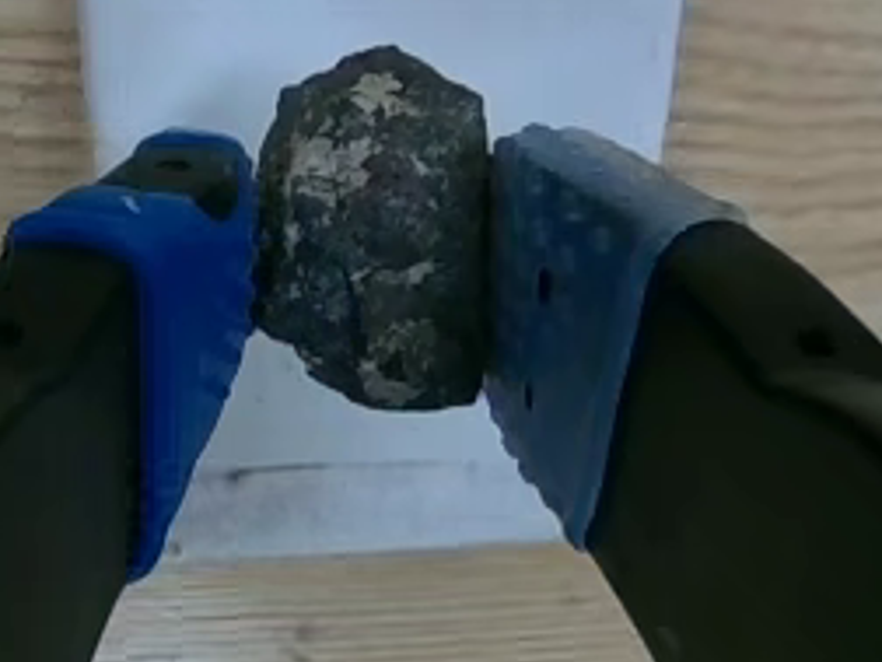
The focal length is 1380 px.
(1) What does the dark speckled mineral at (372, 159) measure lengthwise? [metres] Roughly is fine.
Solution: 0.03 metres.
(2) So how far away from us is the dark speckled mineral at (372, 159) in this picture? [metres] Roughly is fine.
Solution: 0.13 metres.
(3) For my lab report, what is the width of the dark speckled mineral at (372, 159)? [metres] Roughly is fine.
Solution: 0.02 metres.
